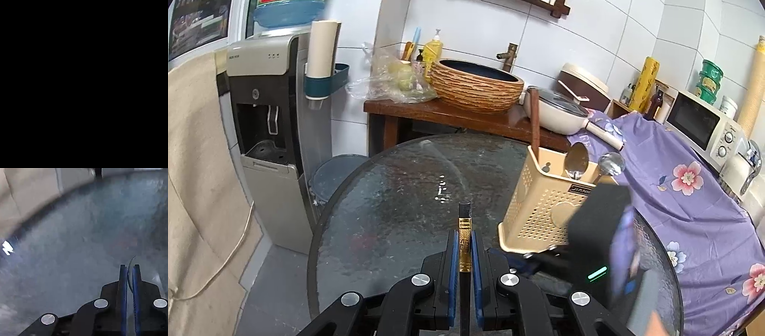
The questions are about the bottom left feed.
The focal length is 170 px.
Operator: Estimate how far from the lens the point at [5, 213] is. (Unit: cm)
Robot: roughly 90.4cm
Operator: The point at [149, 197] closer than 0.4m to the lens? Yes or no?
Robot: yes
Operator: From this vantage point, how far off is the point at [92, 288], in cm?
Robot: roughly 20.7cm
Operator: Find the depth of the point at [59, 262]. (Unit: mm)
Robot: roughly 237mm
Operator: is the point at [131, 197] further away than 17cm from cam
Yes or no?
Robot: yes
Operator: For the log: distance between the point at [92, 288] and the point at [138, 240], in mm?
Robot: roughly 101mm
